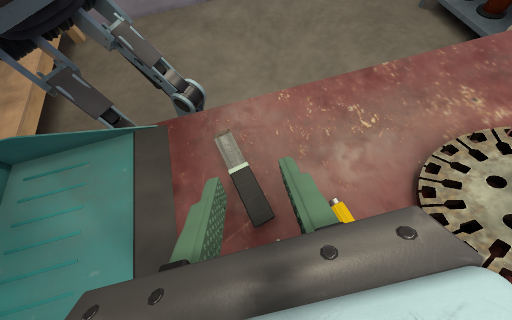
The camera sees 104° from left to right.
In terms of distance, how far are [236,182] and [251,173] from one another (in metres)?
0.020

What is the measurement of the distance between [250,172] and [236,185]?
0.074ft

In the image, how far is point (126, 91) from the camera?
55.14 inches

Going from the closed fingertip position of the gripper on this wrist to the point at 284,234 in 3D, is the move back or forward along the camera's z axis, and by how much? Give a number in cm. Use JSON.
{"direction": "forward", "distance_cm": 6.3}

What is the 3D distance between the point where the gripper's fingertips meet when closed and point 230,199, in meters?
0.093

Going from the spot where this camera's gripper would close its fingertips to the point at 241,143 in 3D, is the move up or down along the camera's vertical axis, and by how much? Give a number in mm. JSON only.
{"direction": "up", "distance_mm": 36}

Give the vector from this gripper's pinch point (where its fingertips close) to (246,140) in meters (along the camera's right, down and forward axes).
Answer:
(-0.009, -0.040, 0.116)

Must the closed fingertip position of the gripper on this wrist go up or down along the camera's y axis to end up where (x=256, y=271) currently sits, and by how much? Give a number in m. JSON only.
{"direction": "down", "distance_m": 0.017}

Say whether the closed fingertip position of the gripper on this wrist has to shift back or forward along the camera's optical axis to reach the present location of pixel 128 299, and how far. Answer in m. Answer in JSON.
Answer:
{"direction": "back", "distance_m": 0.092}

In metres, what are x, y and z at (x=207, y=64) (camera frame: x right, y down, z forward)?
(-0.348, -0.685, 1.455)

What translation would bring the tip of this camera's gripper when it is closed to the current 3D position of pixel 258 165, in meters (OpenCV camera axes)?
(0.006, -0.007, 0.100)

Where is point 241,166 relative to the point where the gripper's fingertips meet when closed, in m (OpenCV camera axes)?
(-0.014, -0.006, 0.093)

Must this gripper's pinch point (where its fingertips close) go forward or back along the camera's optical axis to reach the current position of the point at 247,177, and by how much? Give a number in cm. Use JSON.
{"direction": "forward", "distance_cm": 8.6}

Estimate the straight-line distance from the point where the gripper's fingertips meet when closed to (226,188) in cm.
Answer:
9.7

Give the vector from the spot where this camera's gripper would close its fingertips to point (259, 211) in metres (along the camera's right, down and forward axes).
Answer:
(0.007, 0.042, 0.068)

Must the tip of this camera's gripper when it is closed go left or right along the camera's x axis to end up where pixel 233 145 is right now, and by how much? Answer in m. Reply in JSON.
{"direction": "left", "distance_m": 0.026}

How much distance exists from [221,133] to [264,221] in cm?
12.8

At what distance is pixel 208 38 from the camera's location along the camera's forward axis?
1.582 metres

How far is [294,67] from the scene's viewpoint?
1376 mm

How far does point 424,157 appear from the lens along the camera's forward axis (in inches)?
9.43
